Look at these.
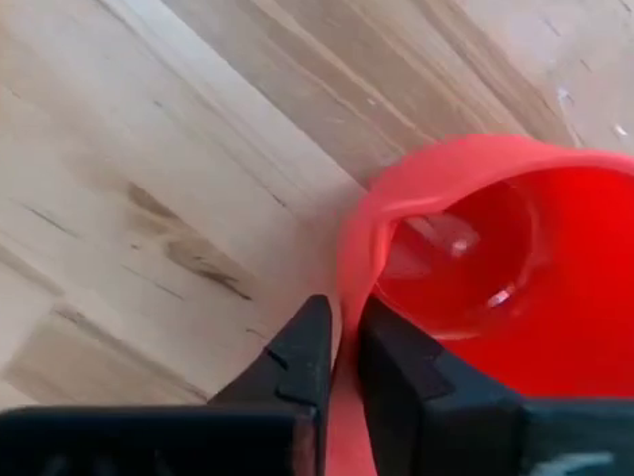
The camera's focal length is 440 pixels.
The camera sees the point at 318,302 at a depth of 10.1 centimeters.
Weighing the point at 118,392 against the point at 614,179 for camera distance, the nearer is the point at 614,179.
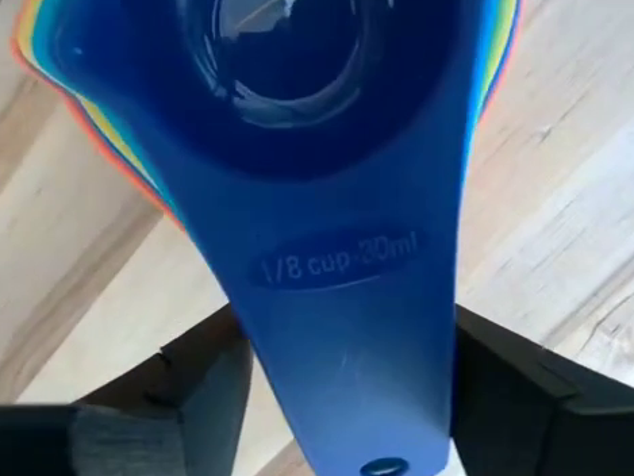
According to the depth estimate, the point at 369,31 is 6.1 centimeters from the camera.
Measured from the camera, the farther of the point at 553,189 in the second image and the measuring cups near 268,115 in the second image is the point at 553,189 in the second image.
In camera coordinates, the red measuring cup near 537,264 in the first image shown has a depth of 13.7 centimeters.
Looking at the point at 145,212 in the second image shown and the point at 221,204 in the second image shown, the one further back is the point at 145,212 in the second image shown.
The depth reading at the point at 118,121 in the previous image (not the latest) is 12.4 centimeters.
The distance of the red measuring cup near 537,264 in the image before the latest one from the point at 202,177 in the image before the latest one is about 10.6 centimeters.
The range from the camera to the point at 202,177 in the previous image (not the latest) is 13.1 centimeters.
